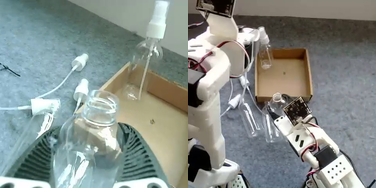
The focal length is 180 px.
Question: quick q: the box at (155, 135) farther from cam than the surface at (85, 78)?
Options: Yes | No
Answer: No

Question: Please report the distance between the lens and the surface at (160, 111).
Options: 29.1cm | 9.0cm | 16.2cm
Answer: 29.1cm

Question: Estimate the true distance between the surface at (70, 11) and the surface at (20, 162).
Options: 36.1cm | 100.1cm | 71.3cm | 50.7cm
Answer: 50.7cm

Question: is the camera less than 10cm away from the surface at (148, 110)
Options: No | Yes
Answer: No

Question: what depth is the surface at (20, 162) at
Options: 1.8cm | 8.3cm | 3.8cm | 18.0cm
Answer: 8.3cm

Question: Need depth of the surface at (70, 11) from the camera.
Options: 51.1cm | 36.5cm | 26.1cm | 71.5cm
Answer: 51.1cm

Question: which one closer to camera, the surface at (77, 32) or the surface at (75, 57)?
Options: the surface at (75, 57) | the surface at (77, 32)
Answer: the surface at (75, 57)

